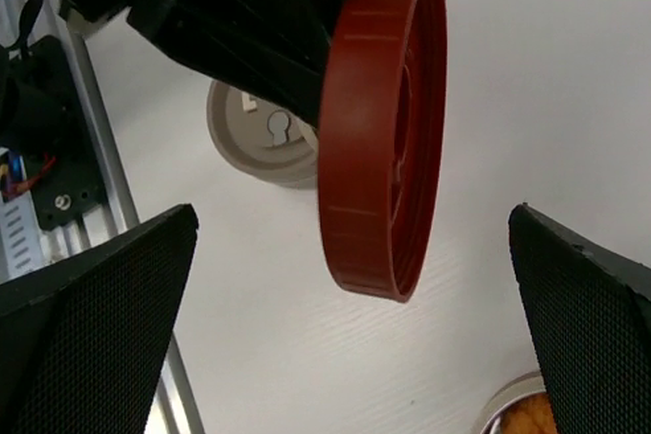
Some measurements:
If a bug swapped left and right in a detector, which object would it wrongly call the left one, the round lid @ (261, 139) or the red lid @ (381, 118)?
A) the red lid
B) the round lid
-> A
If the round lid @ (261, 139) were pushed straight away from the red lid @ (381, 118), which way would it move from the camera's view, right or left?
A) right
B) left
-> B
